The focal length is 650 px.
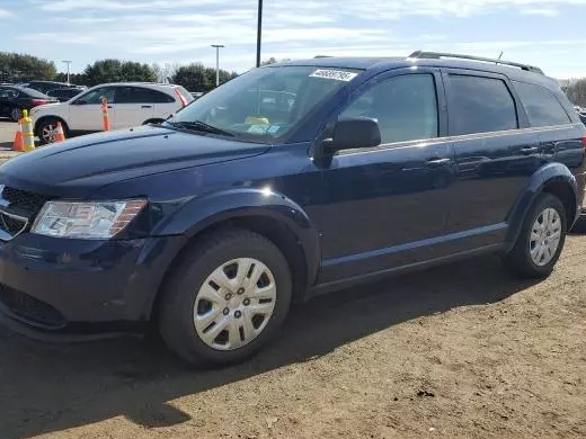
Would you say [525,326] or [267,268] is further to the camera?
[525,326]

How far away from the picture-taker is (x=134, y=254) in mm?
3257

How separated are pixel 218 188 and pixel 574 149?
12.1 ft

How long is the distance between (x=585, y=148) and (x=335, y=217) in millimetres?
3097

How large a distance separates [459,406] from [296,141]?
1.77 meters

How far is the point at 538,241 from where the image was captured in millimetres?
5474

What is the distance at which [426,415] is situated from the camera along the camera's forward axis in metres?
3.21

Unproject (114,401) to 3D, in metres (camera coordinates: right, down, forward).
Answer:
(-0.91, 0.92, 3.28)

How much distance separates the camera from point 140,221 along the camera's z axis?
328 cm

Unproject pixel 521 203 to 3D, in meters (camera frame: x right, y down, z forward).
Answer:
(1.85, -0.13, 5.23)

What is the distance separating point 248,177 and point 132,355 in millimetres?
1266

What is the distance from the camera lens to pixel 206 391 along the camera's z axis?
3408 mm

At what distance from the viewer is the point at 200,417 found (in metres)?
3.14

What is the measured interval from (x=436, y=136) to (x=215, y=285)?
2048 millimetres

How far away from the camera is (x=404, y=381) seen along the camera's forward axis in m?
3.58

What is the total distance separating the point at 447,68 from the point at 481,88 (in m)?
0.41

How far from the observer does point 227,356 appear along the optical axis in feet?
11.9

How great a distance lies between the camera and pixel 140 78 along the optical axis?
221 feet

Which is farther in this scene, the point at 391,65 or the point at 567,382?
the point at 391,65

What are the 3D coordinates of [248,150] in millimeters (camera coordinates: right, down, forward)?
(-259, -404, 3766)
